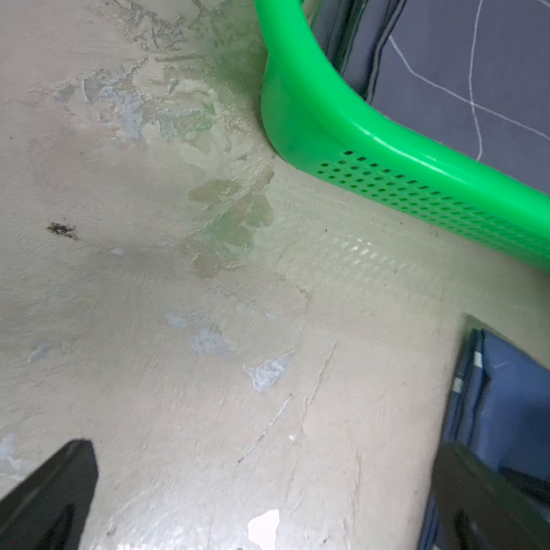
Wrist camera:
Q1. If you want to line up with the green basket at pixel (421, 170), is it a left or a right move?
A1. Horizontally, the green basket at pixel (421, 170) is offset from the gripper to the right.

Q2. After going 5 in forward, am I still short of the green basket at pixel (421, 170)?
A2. no

